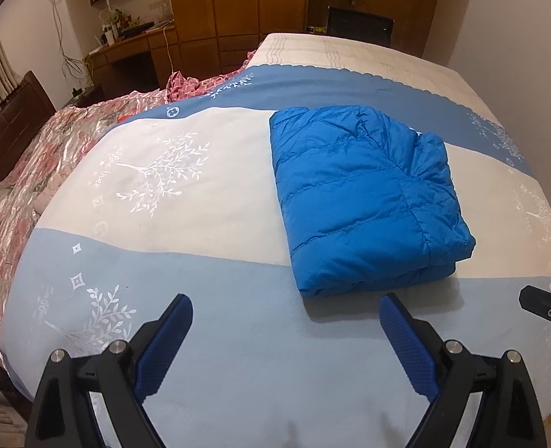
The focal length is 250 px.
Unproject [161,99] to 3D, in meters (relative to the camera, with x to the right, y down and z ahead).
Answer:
(-0.637, -0.694, 1.121)

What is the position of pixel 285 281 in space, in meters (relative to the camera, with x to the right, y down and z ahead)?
(0.013, 0.072, 0.302)

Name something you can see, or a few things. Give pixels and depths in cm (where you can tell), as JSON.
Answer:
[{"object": "bedspread", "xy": [165, 249], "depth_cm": 33.3}, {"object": "blue quilted puffer jacket", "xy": [365, 206], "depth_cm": 25.9}, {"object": "wooden wardrobe", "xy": [244, 6]}, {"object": "pink floral quilt", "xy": [17, 193]}, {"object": "wall", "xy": [522, 29]}]

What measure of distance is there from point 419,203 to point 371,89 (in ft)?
1.493

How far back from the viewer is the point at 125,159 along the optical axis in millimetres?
427

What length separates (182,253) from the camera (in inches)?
12.96

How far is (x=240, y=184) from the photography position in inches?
15.14

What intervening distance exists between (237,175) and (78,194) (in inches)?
13.56

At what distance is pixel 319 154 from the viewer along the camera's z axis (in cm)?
31.4

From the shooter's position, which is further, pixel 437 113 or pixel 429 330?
pixel 437 113

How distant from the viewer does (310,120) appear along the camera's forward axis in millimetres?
357

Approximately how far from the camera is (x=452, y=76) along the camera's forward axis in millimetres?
760

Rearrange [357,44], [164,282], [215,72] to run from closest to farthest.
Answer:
1. [164,282]
2. [357,44]
3. [215,72]

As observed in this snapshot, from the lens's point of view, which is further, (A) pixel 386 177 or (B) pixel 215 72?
(B) pixel 215 72

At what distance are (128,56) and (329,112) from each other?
2280 millimetres

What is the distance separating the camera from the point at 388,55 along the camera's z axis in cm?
76.1

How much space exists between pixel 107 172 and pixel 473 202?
734mm

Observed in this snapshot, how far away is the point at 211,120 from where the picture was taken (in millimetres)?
471
